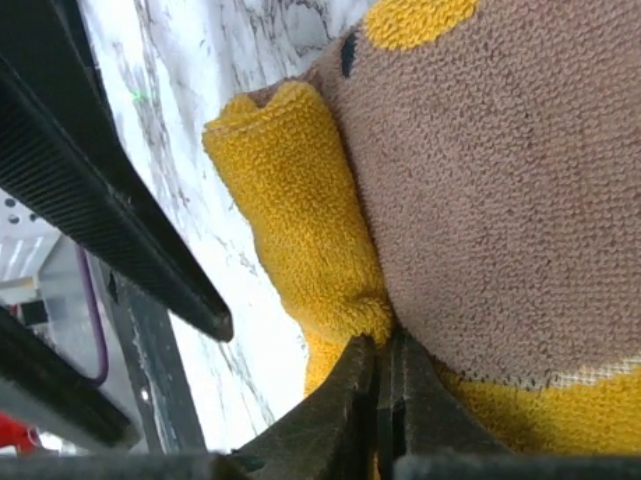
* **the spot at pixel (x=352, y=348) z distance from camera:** 12.7 centimeters
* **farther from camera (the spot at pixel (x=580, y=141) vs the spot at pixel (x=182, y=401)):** The spot at pixel (x=182, y=401)
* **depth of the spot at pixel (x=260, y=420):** 25.4 centimeters
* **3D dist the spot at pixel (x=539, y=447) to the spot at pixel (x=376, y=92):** 7.2 centimeters
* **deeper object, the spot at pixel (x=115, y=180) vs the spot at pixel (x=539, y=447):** The spot at pixel (x=115, y=180)
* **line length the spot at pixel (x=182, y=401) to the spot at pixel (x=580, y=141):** 31.3 centimeters
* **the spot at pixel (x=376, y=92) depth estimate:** 11.7 centimeters
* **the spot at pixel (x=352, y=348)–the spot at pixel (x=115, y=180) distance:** 5.7 centimeters
